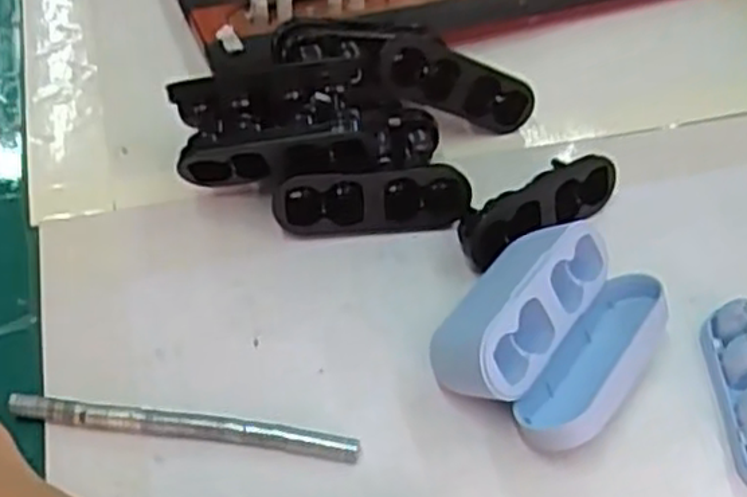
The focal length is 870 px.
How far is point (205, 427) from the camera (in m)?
0.230
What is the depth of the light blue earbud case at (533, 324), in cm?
24.8
